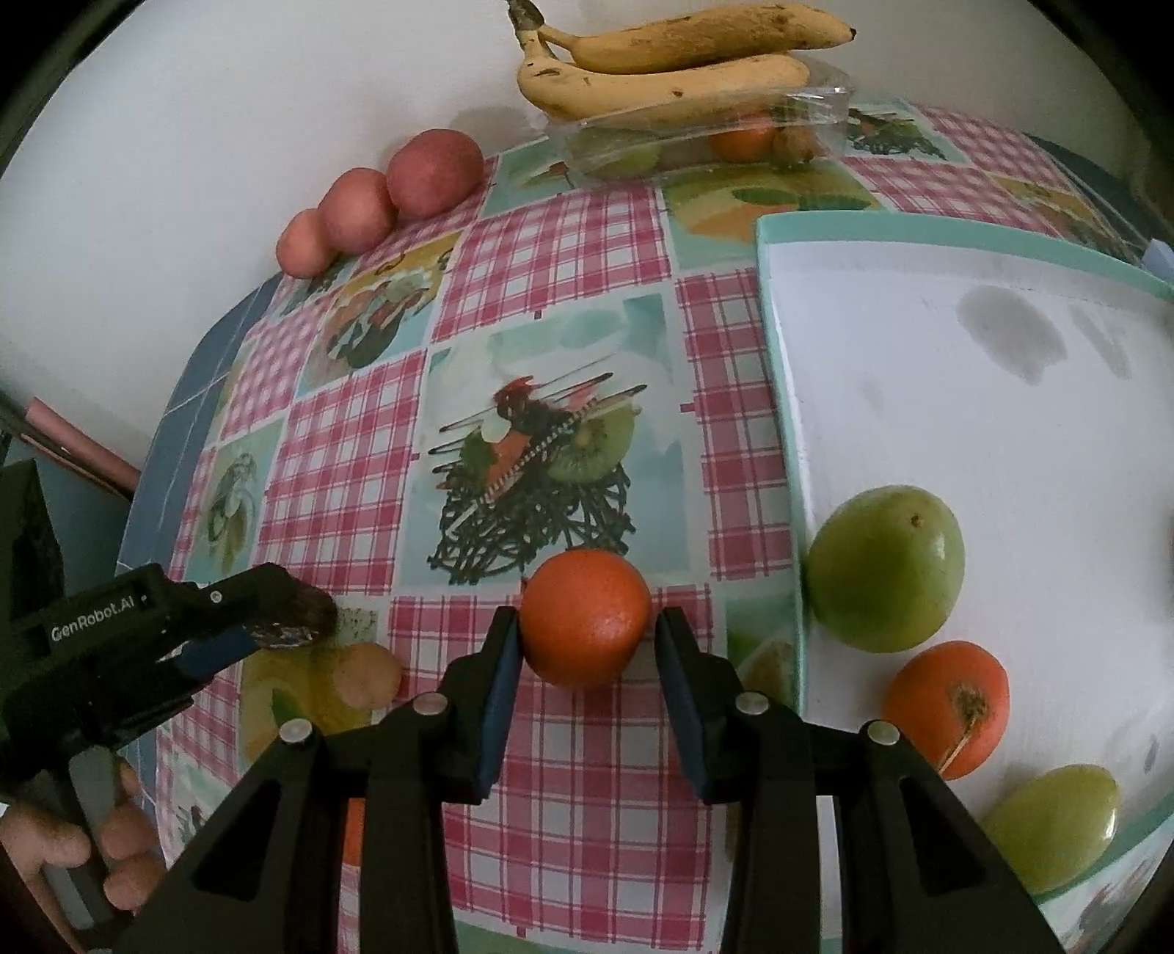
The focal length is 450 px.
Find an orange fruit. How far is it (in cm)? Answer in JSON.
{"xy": [585, 610], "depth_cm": 10.3}
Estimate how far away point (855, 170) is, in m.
0.169
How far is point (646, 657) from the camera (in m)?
0.127
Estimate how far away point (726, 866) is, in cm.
9.5
